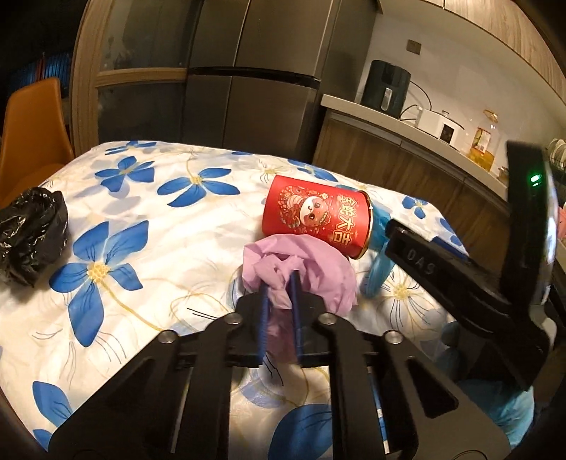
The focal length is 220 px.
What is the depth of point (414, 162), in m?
0.660
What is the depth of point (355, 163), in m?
0.785
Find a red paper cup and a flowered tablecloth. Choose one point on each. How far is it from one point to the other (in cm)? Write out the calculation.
Red paper cup: pixel (315, 216), depth ≈ 15.6 cm
Flowered tablecloth: pixel (159, 248), depth ≈ 14.9 cm
Offset across the image ≈ 12.2 cm
Depth offset = 15.6 - 14.9 = 0.7 cm
Total distance = sqrt(offset across the image^2 + depth offset^2) = sqrt(12.2^2 + 0.7^2) = 12.2 cm
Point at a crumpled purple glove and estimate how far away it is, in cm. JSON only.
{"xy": [318, 269], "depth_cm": 12.2}
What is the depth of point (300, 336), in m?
0.069
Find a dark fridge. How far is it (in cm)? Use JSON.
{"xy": [255, 71], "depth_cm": 67.3}
